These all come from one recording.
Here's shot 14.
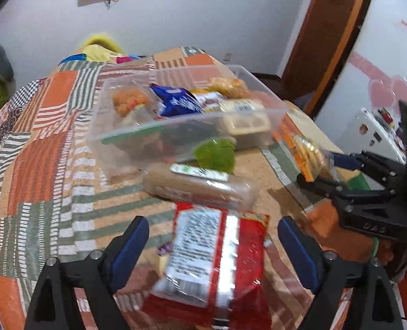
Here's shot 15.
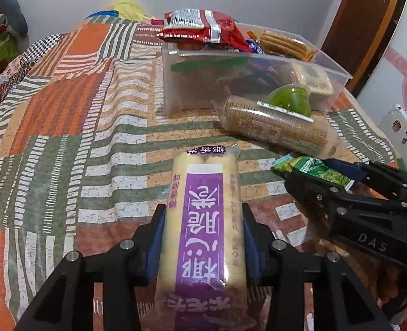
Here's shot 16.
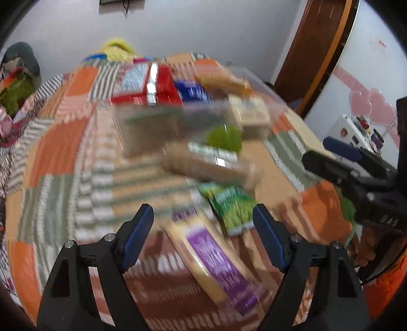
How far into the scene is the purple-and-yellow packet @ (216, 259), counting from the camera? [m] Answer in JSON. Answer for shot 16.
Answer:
{"answer_m": 0.118}
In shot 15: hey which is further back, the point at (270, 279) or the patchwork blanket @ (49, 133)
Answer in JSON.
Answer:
{"answer": "patchwork blanket @ (49, 133)"}
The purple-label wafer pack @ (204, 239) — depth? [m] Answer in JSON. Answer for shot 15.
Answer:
{"answer_m": 0.090}
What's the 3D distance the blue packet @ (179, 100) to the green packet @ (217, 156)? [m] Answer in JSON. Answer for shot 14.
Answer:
{"answer_m": 0.088}
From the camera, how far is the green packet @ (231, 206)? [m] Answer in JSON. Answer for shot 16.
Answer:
{"answer_m": 0.158}
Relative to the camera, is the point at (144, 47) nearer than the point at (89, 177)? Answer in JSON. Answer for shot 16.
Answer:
{"answer": false}
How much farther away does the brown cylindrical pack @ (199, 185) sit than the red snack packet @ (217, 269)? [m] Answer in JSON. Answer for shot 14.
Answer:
{"answer_m": 0.065}
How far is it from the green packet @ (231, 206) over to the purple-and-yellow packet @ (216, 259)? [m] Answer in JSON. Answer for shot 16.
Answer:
{"answer_m": 0.059}
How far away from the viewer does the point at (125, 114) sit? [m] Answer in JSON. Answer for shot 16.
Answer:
{"answer_m": 0.158}
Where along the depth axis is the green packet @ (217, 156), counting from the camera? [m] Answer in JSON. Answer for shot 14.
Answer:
{"answer_m": 0.199}
